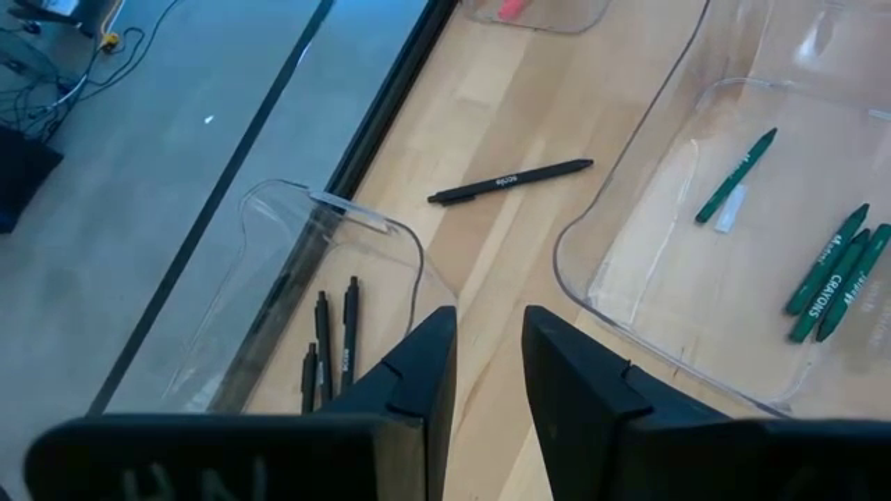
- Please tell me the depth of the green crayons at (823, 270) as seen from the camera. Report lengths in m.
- Approximately 0.293 meters.
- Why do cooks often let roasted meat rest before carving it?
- Resting helps the meat hold on to more of its juices when it is cut.
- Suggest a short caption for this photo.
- Gripper above a sorting table
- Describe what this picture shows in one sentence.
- A black gripper hovers over a wooden table with clear plastic bins holding black pens and green crayons, with another pen lying on the table between the bins.
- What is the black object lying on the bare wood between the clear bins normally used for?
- It is a pen, normally used for writing.
